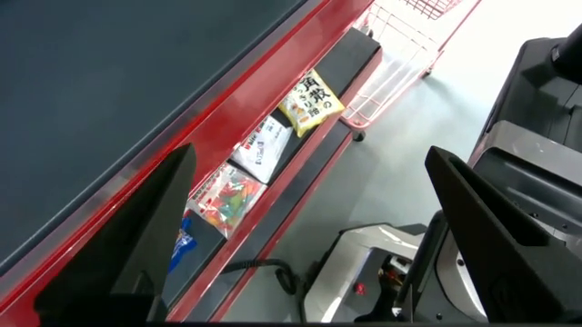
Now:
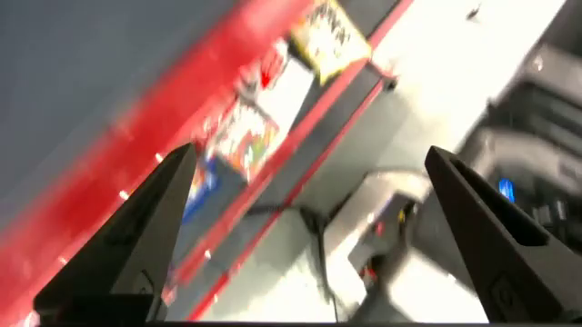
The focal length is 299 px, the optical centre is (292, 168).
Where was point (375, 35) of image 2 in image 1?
[346, 94]
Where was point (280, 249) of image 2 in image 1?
[256, 310]
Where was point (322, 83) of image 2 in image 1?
[299, 137]
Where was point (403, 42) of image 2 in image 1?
[368, 99]
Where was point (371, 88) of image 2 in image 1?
[342, 140]
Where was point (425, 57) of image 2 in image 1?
[388, 113]
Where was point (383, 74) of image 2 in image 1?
[352, 126]
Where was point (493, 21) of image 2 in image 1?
[443, 83]
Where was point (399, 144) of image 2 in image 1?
[371, 195]
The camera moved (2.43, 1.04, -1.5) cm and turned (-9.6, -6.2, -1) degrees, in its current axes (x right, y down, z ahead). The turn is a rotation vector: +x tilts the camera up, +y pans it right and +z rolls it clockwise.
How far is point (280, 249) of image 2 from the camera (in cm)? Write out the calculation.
Match in image 1: (256, 310)
Lens distortion: small
With the camera's turn undone = (256, 310) rotated by (9.6, 6.2, 1) degrees = (288, 252)
Disparity in x = 288 − 280 = 8 px, too small to triangulate
Depth ≈ 107.7 cm
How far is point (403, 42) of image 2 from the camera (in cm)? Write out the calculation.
Match in image 1: (368, 99)
Lens distortion: small
With the camera's turn undone = (368, 99) rotated by (9.6, 6.2, 1) degrees = (411, 42)
Disparity in x = 411 − 403 = 8 px, too small to triangulate
Depth ≈ 119.3 cm
